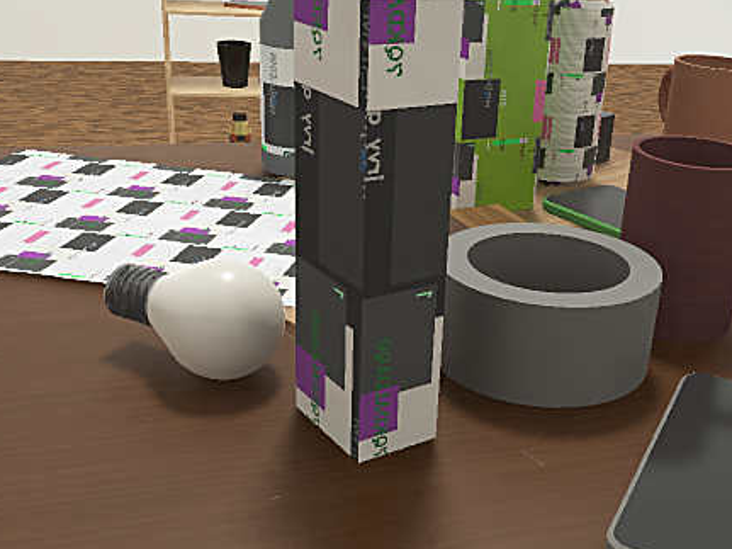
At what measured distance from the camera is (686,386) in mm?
425

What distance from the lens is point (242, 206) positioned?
0.652 m

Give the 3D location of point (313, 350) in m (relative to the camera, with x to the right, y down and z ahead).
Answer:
(-0.021, 0.031, 0.394)

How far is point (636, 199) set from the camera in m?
0.480

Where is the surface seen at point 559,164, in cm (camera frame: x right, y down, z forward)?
(14.2, -8.1, 70.8)

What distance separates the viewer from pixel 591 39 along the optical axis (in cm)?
67.7

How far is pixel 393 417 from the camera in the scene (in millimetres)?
379

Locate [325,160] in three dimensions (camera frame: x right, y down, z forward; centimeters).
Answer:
(-1.4, -4.1, 35.6)

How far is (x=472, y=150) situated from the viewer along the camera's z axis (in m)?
0.631

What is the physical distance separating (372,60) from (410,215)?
5.8 centimetres

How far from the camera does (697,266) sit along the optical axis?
18.49 inches

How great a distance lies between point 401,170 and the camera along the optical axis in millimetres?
341

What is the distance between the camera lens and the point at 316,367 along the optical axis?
15.50 inches
